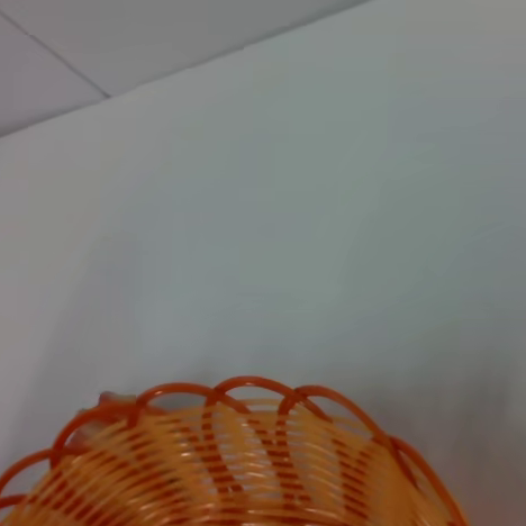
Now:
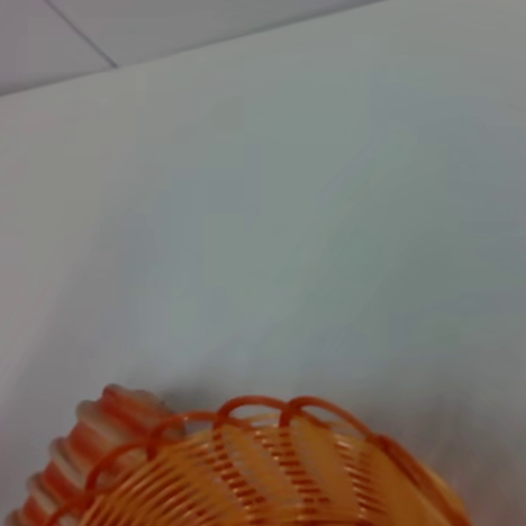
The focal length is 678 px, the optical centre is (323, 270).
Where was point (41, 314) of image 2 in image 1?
[47, 332]
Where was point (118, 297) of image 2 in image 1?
[115, 311]
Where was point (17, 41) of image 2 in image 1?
[16, 80]
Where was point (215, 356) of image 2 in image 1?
[200, 358]
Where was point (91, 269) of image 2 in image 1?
[91, 287]
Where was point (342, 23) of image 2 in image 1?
[307, 37]
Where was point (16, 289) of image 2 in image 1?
[25, 311]
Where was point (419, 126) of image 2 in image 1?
[377, 128]
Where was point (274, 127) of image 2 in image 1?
[249, 140]
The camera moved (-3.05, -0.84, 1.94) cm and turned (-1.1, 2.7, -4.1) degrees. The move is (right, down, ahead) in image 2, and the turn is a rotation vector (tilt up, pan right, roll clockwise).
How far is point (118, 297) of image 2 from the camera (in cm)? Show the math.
Match in image 1: (115, 311)
Lens distortion: small
With the camera's turn undone = (115, 311) rotated by (1.1, -2.7, 4.1) degrees = (78, 282)
Shift in x = 78 − 118 = -40 px
Pixels from centre = 78 − 323 = -245 px
Depth = (focal length × move right − pixels from centre × move ahead) / shift = (678 × (-3.05) − (-245) × 1.94) / (-40) = (-2067.9 − (-475.3)) / (-40) = -1592.6 / (-40) = 39.8 cm
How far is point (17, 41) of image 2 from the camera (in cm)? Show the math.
Match in image 1: (16, 80)
Lens distortion: small
With the camera's turn undone = (16, 80) rotated by (1.1, -2.7, 4.1) degrees = (-10, 38)
Shift in x = -10 − 17 = -27 px
Pixels from centre = -10 − 323 = -333 px
Depth = (focal length × move right − pixels from centre × move ahead) / shift = (678 × (-3.05) − (-333) × 1.94) / (-27) = (-2067.9 − (-646.02)) / (-27) = -1421.88 / (-27) = 52.7 cm
